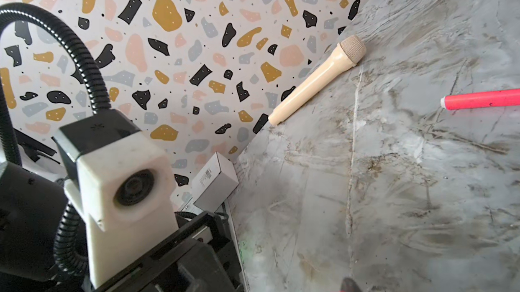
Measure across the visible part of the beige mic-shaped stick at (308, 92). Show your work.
Actual span ≈ 21.9 cm
Edges: (279, 123), (360, 40)
Span in pixels = √((360 - 279)² + (123 - 40)²) = 116 px
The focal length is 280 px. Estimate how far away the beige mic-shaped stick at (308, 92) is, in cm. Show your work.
Distance = focal length · actual span / span in pixels = 280 · 21.9 / 116 = 52.9 cm
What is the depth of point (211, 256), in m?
0.158
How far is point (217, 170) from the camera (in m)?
0.590
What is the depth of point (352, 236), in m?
0.331
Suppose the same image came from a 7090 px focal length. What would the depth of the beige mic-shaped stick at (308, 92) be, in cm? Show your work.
Distance = focal length · actual span / span in pixels = 7090 · 21.9 / 116 = 1338.5 cm
